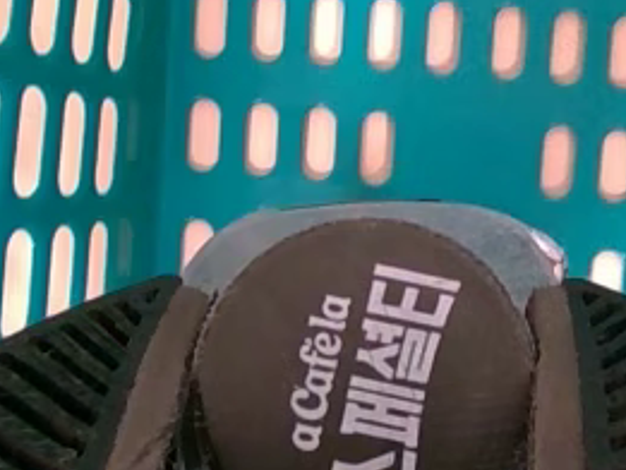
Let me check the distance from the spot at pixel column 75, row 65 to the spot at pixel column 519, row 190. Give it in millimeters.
133mm
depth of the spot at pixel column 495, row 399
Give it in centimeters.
10.1cm
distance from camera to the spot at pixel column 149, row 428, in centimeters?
9.6cm
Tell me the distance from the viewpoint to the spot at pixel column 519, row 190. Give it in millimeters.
285mm
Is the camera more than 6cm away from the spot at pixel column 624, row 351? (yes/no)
yes
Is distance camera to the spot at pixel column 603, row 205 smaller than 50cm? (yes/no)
yes
